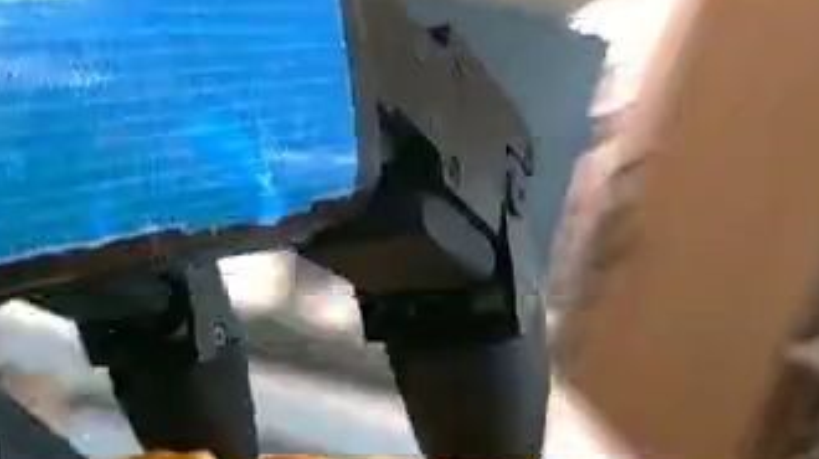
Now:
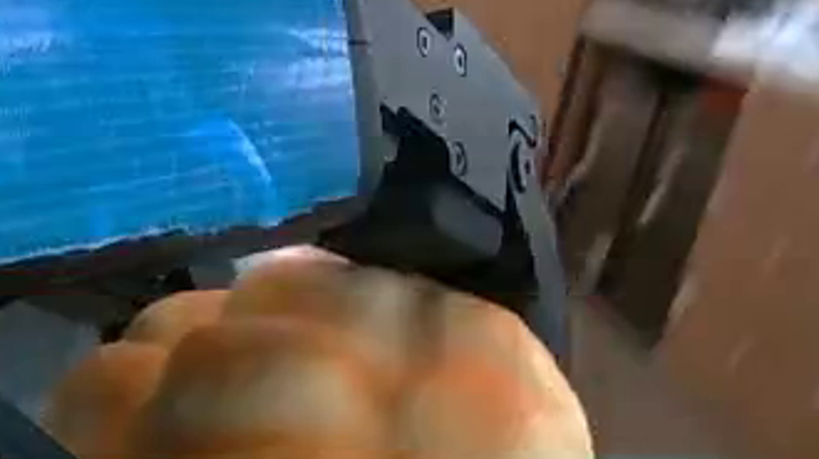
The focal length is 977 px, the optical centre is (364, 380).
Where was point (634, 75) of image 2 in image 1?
out of view
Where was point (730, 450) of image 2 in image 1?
out of view
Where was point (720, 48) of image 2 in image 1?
out of view
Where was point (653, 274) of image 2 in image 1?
out of view
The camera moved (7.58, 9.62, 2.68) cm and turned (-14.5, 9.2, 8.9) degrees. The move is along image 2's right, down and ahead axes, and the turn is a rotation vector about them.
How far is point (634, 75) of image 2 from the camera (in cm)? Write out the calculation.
Same point in image 1: out of view, so can't triangulate
Depth ≈ 293.0 cm
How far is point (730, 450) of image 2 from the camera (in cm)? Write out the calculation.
Same point in image 1: out of view, so can't triangulate
Depth ≈ 216.4 cm
